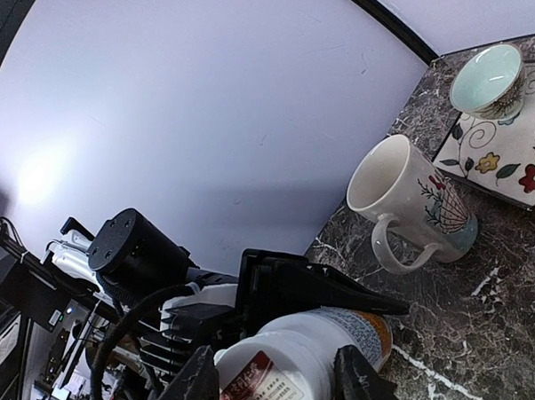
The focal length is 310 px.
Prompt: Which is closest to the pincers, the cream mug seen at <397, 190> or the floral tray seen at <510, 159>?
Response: the cream mug

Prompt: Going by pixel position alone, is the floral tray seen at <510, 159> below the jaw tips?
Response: no

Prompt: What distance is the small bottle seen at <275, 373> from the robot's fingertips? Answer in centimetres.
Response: 1.0 cm

